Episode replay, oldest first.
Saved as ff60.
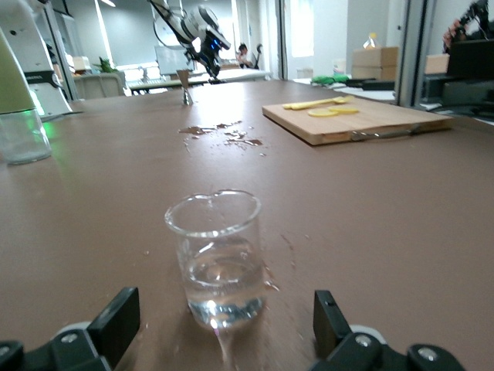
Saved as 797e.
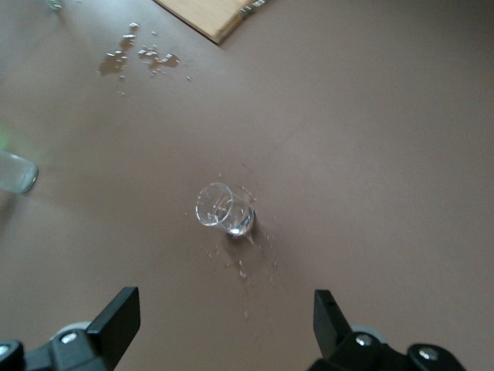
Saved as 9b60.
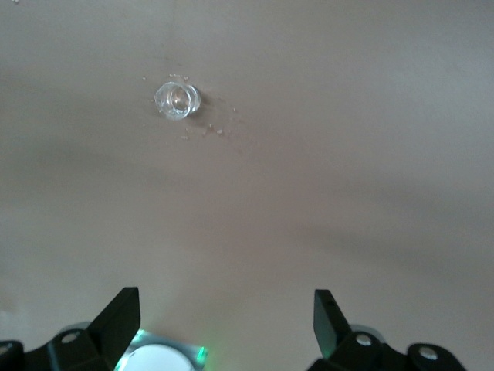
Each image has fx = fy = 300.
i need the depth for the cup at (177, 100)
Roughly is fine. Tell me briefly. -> 454 millimeters from the camera.
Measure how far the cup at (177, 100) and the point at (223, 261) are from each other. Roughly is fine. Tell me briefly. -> Around 287 millimeters, point to point.
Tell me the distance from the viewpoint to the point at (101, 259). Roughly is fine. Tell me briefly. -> Around 567 millimeters.
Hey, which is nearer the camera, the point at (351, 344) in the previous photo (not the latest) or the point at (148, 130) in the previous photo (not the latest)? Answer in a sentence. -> The nearer one is the point at (351, 344) in the previous photo (not the latest).
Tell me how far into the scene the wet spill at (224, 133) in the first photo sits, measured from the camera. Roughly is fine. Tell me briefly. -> 573 millimeters.
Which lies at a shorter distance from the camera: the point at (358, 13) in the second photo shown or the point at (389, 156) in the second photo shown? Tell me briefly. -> The point at (389, 156) in the second photo shown.
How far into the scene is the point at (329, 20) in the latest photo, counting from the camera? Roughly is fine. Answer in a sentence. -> I'd estimate 400 millimeters.
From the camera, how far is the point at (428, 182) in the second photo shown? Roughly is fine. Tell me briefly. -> Around 289 millimeters.
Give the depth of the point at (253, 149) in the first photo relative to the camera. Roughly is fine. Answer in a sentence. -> I'd say 454 millimeters.
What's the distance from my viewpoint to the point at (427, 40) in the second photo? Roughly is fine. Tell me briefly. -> Around 342 millimeters.
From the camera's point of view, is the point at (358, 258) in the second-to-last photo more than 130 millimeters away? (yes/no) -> yes
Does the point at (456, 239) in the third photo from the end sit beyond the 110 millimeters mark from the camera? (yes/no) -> yes
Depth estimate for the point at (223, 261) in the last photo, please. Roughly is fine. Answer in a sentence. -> It's 541 millimeters away.
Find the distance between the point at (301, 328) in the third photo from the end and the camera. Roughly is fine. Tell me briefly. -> 149 millimeters, roughly.
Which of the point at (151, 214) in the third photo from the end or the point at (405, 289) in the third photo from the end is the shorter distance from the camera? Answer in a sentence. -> The point at (405, 289) in the third photo from the end is the nearer one.
